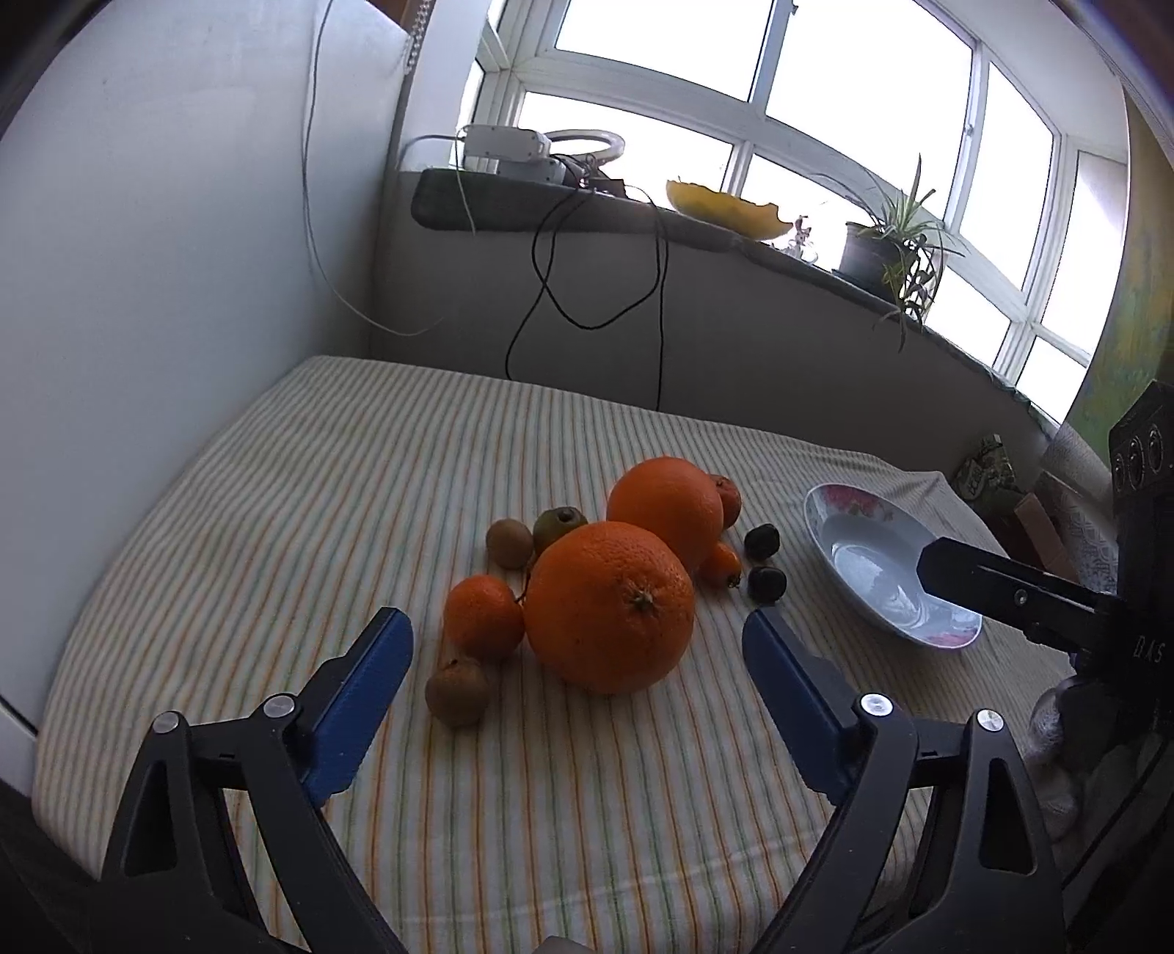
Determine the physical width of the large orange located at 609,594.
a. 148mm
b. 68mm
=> b
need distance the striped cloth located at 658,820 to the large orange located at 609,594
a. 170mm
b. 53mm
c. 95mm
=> c
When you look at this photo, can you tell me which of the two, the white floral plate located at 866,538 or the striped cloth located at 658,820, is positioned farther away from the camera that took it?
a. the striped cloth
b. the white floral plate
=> b
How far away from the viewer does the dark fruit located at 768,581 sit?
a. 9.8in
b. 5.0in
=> a
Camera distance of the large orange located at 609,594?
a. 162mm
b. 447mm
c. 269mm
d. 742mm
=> a
